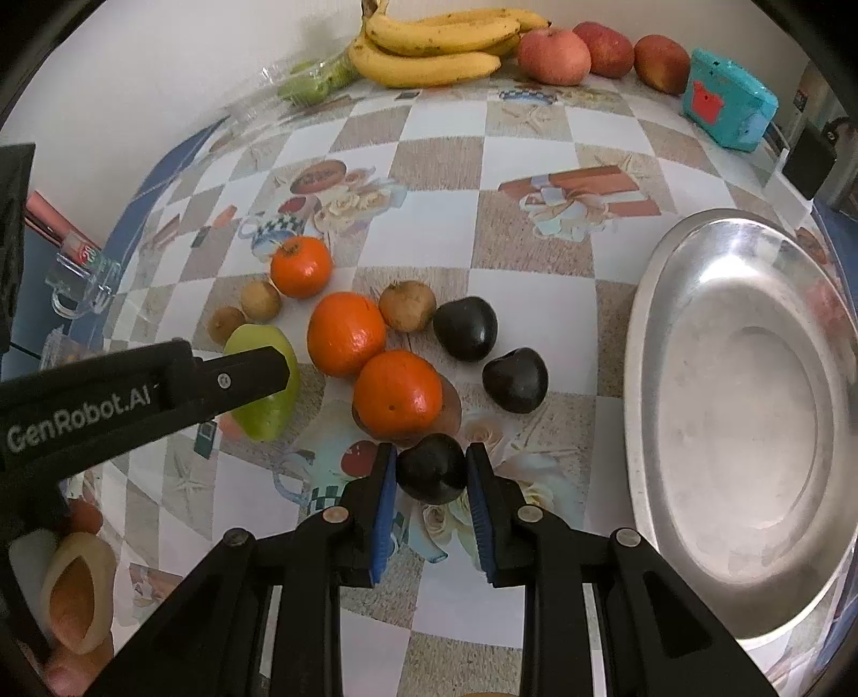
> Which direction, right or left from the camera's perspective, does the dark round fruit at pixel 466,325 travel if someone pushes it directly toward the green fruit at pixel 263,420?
left
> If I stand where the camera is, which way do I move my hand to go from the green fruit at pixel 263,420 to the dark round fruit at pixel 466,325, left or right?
right
